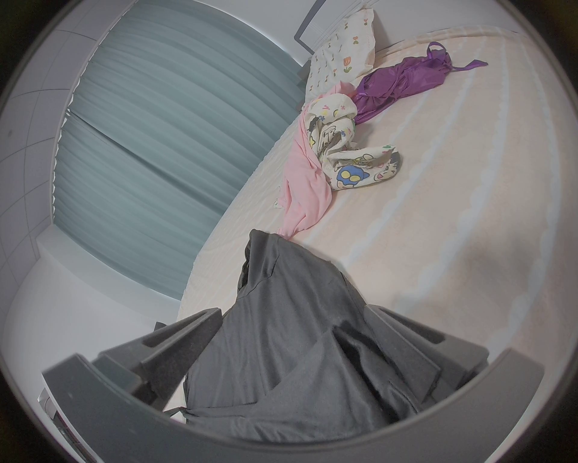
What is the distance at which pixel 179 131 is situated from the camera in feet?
3.474

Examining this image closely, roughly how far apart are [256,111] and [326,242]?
148.4 cm

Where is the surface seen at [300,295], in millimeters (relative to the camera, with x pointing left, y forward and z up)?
(-15, 180, -77)

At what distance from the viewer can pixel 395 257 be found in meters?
0.129

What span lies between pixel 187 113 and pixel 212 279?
1413 millimetres

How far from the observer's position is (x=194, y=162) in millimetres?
1244

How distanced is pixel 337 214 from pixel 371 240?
0.072 metres

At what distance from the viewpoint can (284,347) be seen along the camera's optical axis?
0.161 metres

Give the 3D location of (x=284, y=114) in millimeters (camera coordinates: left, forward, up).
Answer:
(34, 1243, 1088)

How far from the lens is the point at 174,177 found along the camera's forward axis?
125.3 centimetres

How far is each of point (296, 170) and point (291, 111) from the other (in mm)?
1423

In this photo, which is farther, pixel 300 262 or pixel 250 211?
pixel 250 211

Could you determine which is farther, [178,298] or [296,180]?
[178,298]

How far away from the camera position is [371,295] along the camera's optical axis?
130mm

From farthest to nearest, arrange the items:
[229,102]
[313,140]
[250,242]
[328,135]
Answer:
1. [229,102]
2. [250,242]
3. [313,140]
4. [328,135]

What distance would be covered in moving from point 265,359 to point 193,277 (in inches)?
42.81

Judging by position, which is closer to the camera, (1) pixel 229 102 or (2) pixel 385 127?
(2) pixel 385 127

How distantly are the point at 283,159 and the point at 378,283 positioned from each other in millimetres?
588

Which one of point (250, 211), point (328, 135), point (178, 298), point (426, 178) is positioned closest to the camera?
point (426, 178)

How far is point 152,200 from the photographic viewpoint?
1288 mm

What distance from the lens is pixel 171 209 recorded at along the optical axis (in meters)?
1.391

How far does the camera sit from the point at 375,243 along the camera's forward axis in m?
0.153

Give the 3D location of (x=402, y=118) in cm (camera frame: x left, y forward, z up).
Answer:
(-19.5, 19.4, 19.3)
